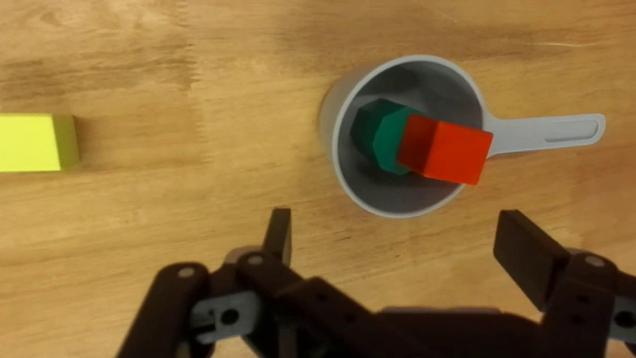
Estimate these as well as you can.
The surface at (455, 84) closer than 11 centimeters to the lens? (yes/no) No
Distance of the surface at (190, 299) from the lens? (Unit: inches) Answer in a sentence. The distance between the lens and the surface at (190, 299) is 3.8 inches.
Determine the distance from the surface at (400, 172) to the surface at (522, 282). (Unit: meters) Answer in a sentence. A string stretched from the surface at (400, 172) to the surface at (522, 282) would measure 0.095 meters.
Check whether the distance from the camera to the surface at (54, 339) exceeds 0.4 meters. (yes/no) No
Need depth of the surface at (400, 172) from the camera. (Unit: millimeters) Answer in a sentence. Looking through the camera, the surface at (400, 172) is about 221 millimeters away.
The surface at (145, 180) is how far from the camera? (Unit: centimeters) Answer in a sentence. Looking through the camera, the surface at (145, 180) is about 23.2 centimeters away.
